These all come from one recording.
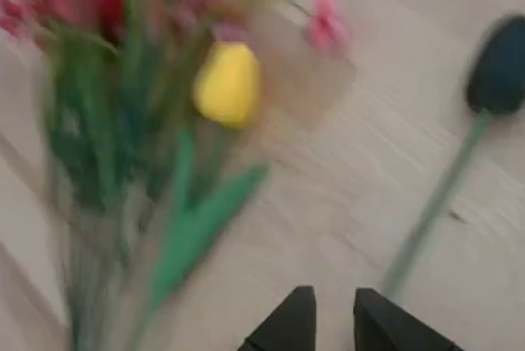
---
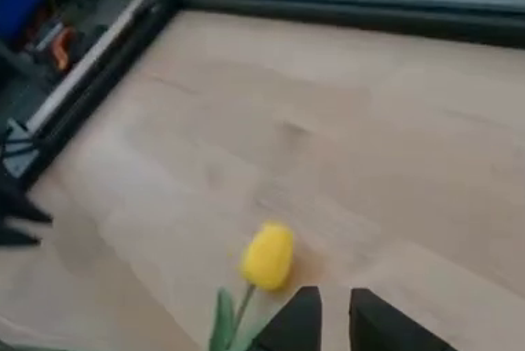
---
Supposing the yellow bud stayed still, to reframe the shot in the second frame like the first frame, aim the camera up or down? down
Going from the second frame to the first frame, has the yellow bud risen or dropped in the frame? risen
